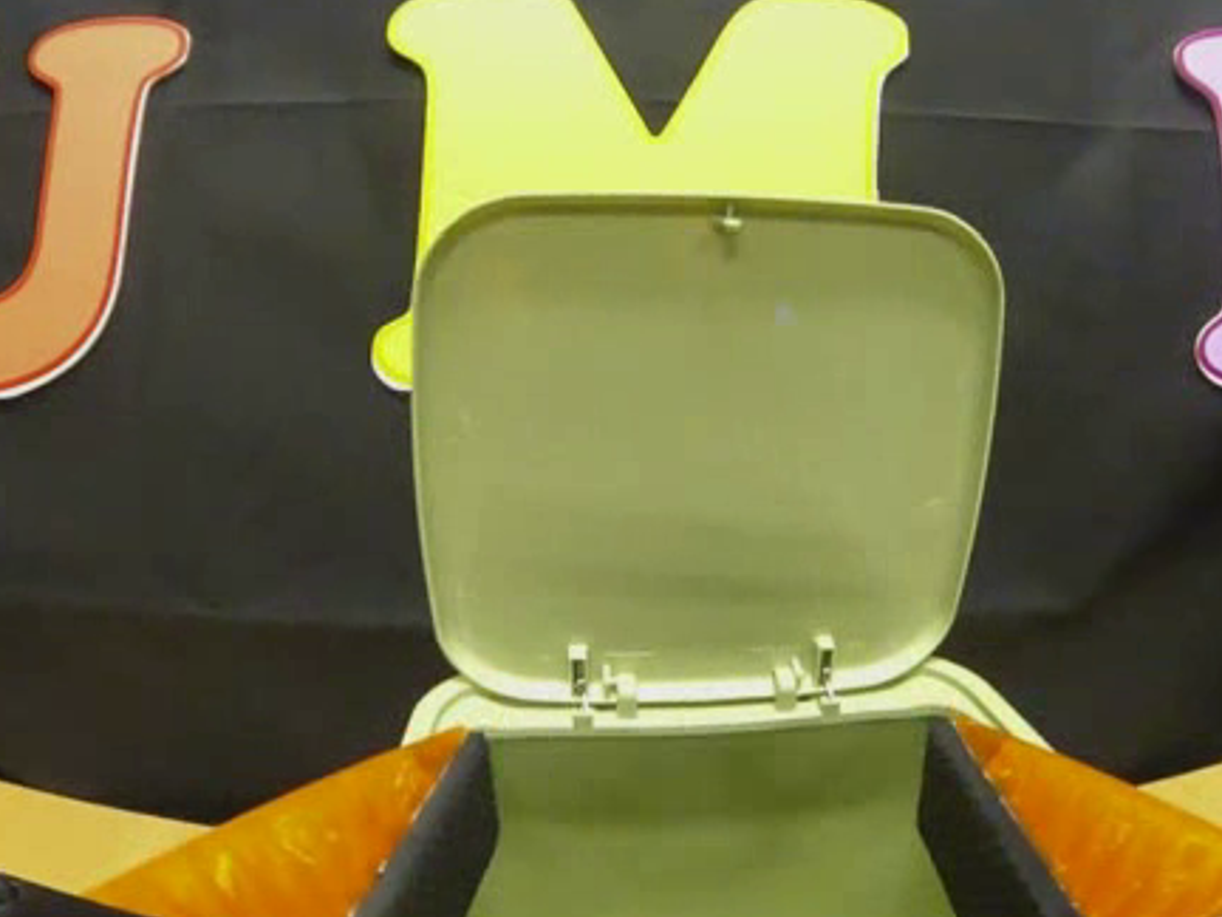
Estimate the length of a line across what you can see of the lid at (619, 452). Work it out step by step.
Actual span ≈ 19.5 cm
Opposite edges: (413, 447), (984, 462)
Apparent span = √((984 − 413)² + (462 − 447)²) = 571 px
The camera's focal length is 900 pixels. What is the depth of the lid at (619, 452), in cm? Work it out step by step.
Depth = focal length × actual span ÷ apparent span = 900 × 19.5 ÷ 571 = 30.7 cm
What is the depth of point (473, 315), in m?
0.27
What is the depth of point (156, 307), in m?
0.52
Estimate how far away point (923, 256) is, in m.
0.29
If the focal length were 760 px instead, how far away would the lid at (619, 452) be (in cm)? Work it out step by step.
Depth = focal length × actual span ÷ apparent span = 760 × 19.5 ÷ 571 = 26.0 cm
